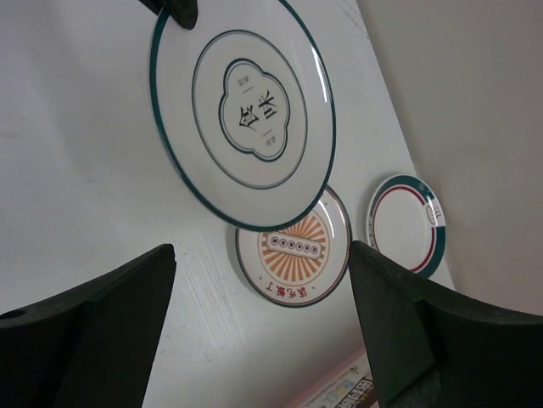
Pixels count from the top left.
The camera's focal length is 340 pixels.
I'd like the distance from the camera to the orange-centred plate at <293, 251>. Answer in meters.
0.454
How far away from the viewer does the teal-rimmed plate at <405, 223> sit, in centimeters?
55.3
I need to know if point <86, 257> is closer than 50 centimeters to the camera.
yes
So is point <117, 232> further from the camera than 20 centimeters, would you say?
yes
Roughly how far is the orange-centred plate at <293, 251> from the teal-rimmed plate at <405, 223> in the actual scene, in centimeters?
21.9
